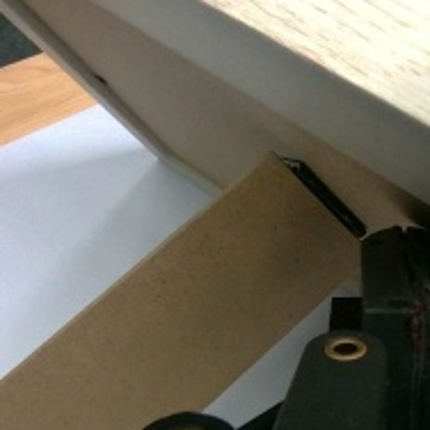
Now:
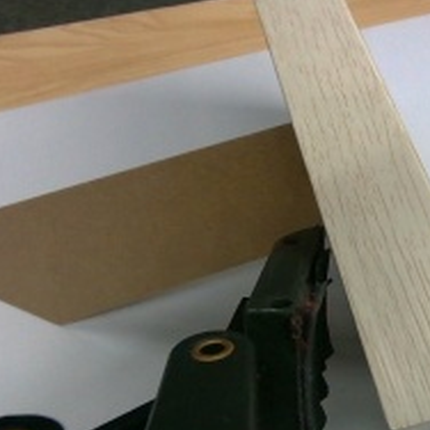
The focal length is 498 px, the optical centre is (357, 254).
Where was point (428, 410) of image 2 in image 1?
moved
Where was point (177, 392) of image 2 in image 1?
on the gripper
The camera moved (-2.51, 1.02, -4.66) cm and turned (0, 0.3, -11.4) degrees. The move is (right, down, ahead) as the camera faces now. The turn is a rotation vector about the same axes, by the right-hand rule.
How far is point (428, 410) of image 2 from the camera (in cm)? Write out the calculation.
In image 1: it moved, so can't triangulate
Depth ≈ 7.1 cm
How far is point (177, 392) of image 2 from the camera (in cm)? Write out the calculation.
In image 1: it moves with the camera, so can't triangulate
Depth ≈ 6.2 cm
